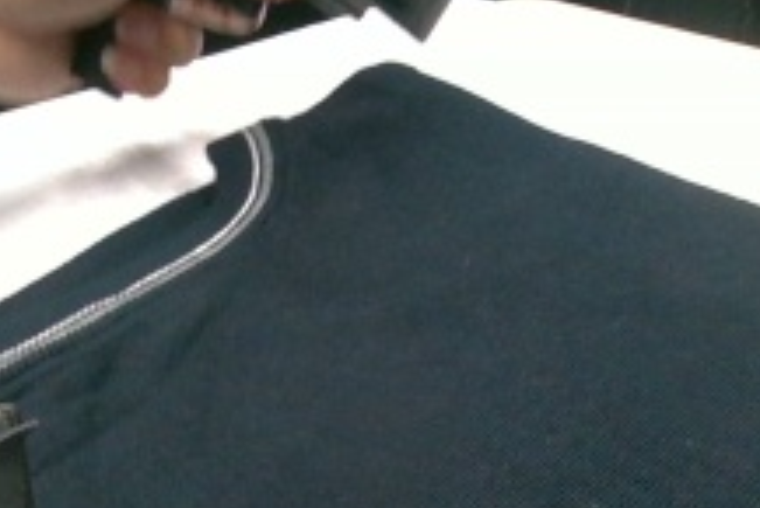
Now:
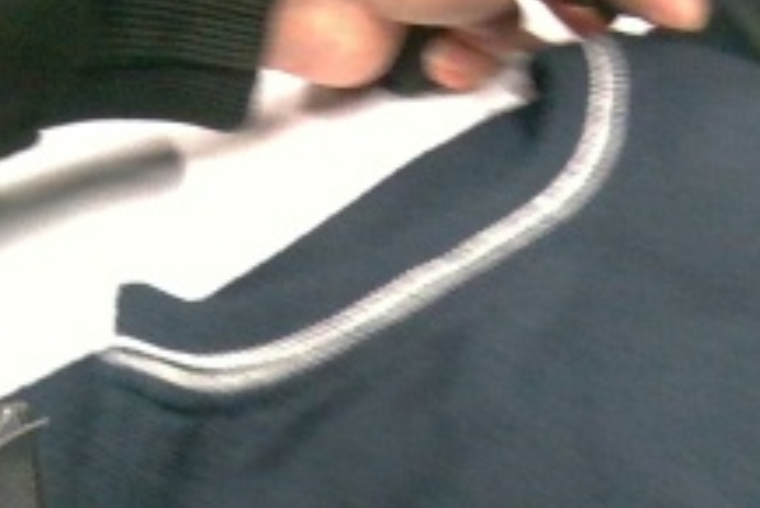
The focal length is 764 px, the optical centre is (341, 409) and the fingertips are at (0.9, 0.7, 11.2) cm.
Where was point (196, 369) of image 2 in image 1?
out of view
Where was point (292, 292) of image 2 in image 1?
out of view
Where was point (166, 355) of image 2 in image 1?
out of view
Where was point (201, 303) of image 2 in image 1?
out of view
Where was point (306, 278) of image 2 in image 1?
out of view
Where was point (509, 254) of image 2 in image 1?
[162, 286]
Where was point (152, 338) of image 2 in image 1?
out of view
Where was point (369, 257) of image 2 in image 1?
[54, 302]
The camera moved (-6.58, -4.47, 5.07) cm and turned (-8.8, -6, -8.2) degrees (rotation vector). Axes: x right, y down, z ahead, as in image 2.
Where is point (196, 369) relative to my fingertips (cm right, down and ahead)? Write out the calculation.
Match in image 1: out of view, so can't triangulate
Estimated depth ≈ 15.7 cm
Right of the camera = (x - centre x) * depth / focal length = (196 - 341) * 15.7 / 764 = -3.0 cm
Down from the camera = (y - centre y) * depth / focal length = (369 - 409) * 15.7 / 764 = -0.8 cm
From the fingertips = (right, down, depth) - fingertips = (-3.0, -0.8, 15.7) - (0.9, 0.7, 11.2) = (-3.9, -1.5, 4.5) cm
Is that point where the fingertips would close? no
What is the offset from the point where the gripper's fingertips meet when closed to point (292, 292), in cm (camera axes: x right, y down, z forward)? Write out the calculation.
Match in image 1: out of view, so can't triangulate
Estimated depth ≈ 18.3 cm
Right of the camera = (x - centre x) * depth / focal length = (292 - 341) * 18.3 / 764 = -1.2 cm
Down from the camera = (y - centre y) * depth / focal length = (292 - 409) * 18.3 / 764 = -2.8 cm
From the fingertips = (right, down, depth) - fingertips = (-1.2, -2.8, 18.3) - (0.9, 0.7, 11.2) = (-2.1, -3.5, 7.1) cm
Is that point where the fingertips would close? no
